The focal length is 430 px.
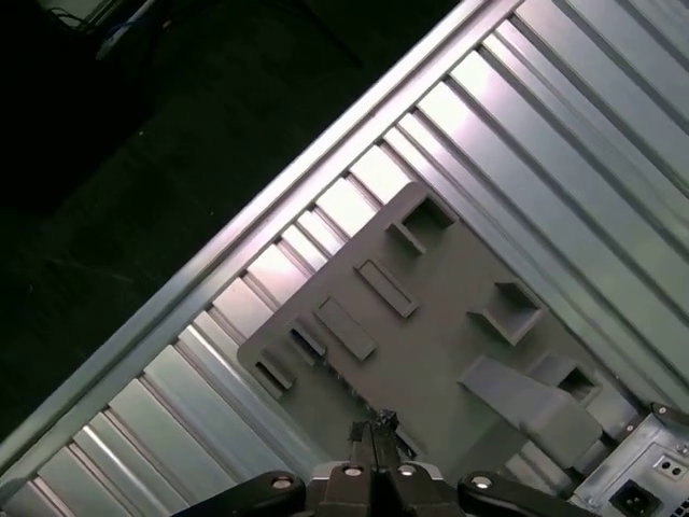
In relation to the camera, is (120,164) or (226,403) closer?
(226,403)

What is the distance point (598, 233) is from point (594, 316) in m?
0.070

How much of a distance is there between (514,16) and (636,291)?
0.257m

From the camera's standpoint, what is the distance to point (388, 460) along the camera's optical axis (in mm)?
123

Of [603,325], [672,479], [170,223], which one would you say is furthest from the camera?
[170,223]

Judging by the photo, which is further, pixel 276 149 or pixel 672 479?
pixel 276 149

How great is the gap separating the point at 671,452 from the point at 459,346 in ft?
0.569

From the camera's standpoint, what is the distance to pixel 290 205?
35.7 cm

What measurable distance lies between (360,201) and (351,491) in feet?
0.913

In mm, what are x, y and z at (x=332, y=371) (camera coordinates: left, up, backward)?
(10, -87, -342)

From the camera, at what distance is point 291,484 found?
0.104 meters

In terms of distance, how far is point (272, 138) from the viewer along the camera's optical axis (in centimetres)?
115.8

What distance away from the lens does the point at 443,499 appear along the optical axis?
0.097 meters

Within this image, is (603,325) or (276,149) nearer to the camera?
(603,325)

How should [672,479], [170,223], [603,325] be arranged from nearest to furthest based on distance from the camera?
[672,479] → [603,325] → [170,223]

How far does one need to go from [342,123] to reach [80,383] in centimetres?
30.6

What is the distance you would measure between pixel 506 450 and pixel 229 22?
1.257 metres

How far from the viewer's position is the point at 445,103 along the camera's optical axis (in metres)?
0.360

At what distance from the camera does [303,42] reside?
1174 mm

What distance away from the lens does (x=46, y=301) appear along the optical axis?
1.137m

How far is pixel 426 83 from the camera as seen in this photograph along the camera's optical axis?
360 mm

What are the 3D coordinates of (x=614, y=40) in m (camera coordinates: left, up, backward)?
(-0.231, 0.191, -0.360)

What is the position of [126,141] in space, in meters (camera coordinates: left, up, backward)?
(0.598, 0.333, -1.159)
